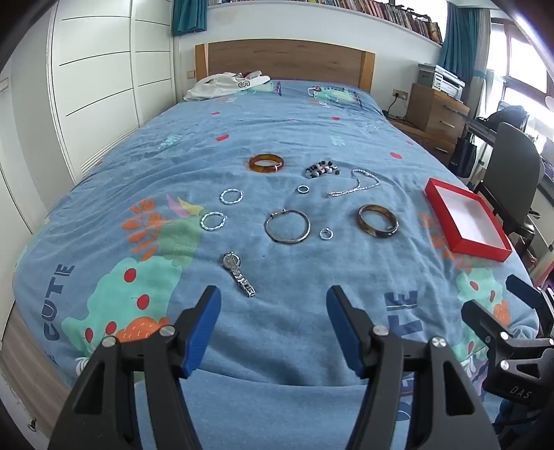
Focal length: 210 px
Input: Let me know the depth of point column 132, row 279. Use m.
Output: 0.249 m.
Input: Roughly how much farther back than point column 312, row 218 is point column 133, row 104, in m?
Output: 0.710 m.
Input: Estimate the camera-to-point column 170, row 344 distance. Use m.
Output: 0.066 m.
